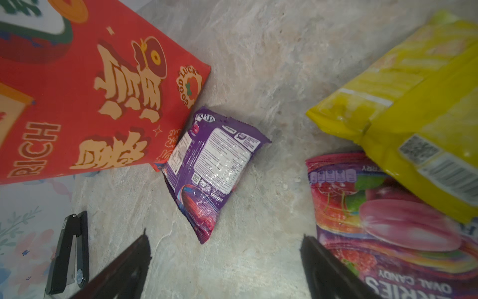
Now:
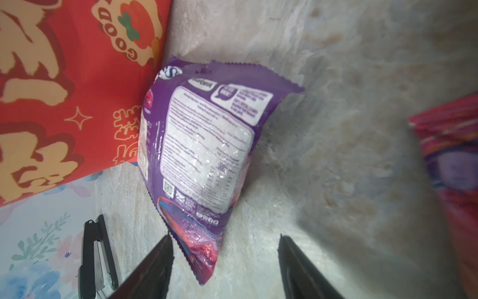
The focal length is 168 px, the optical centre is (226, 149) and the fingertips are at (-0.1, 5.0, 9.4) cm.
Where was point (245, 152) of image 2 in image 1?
[246, 162]
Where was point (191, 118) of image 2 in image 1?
[221, 143]
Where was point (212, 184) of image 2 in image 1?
[226, 176]
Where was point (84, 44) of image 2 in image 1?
[170, 95]
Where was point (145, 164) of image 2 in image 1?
[178, 164]
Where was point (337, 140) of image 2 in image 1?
[282, 165]
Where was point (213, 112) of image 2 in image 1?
[234, 143]
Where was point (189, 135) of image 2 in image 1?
[218, 151]
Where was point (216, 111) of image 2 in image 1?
[236, 143]
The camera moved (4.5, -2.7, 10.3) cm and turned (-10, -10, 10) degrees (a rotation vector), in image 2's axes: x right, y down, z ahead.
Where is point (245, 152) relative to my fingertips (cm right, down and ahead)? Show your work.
Match in image 1: (246, 162)
Lens distortion: small
Without the rotation = (246, 162) rotated by (10, 10, -10) degrees = (276, 126)
Parallax in x = 276 - 245 = 31 px
Pixels from centre = 276 - 226 = 50 px
Depth = (focal length * move right - pixels from centre * move ahead) / parallax = (168 * 4.5 - 50 * 10.3) / 31 = (756 - 515) / 31 = 241 / 31 = 7.8 cm
Right of the camera = (x - centre x) * depth / focal length = (245 - 226) * 7.8 / 168 = 0.9 cm
Down from the camera = (y - centre y) * depth / focal length = (152 - 149) * 7.8 / 168 = 0.1 cm
Offset = (right, down, depth) - fingertips = (0.9, 0.1, 7.8) - (-0.1, 5.0, 9.4) = (1.0, -4.9, -1.6) cm
Would the fingertips close on that exact spot? no
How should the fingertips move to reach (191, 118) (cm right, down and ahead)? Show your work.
Match in image 1: (221, 143)
Lens distortion: small
Without the rotation = (221, 143) rotated by (10, 10, -10) degrees = (247, 111)
Parallax in x = 247 - 191 = 56 px
Pixels from centre = 247 - 226 = 21 px
Depth = (focal length * move right - pixels from centre * move ahead) / parallax = (168 * 4.5 - 21 * 10.3) / 56 = (756 - 216.3) / 56 = 539.7 / 56 = 9.6 cm
Right of the camera = (x - centre x) * depth / focal length = (191 - 226) * 9.6 / 168 = -2.0 cm
Down from the camera = (y - centre y) * depth / focal length = (118 - 149) * 9.6 / 168 = -1.8 cm
Offset = (right, down, depth) - fingertips = (-2.0, -1.8, 9.6) - (-0.1, 5.0, 9.4) = (-1.9, -6.8, 0.2) cm
Would the fingertips close on that exact spot? no
